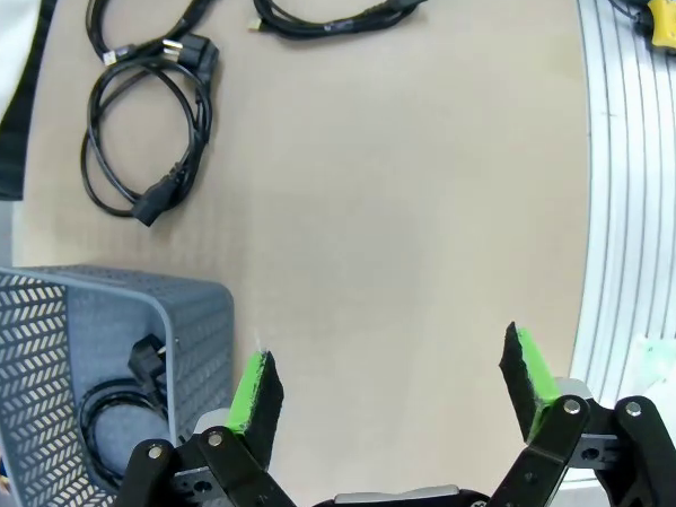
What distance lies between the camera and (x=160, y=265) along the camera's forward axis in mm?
364

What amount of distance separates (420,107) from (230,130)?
6.55 inches

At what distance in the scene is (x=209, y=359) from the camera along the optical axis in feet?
0.971

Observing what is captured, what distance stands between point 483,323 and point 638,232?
0.303 m

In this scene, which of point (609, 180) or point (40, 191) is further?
point (609, 180)

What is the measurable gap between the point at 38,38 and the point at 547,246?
0.609m

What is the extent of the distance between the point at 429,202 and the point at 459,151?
5.0cm

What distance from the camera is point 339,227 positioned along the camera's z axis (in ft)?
1.113

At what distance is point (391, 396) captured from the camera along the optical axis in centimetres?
34.2

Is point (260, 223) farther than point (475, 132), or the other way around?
point (260, 223)

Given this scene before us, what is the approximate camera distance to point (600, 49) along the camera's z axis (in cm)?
42.0

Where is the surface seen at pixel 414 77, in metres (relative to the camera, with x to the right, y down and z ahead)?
(0.066, -0.150, 0.323)

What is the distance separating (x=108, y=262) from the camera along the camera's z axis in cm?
37.2

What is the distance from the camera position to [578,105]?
0.306 m

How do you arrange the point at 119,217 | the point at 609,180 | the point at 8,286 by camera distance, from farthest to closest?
the point at 609,180 > the point at 119,217 > the point at 8,286

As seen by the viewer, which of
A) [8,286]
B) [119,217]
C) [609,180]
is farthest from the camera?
[609,180]

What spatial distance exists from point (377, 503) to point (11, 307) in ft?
1.270

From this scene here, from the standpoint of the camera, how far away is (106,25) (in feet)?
1.172

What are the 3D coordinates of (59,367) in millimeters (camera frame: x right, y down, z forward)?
(-304, 124, 362)

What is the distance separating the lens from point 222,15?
34.0 cm

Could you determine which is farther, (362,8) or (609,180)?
(609,180)

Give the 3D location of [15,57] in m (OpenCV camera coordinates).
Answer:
(-0.381, -0.235, 0.334)

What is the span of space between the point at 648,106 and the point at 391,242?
1.423 ft
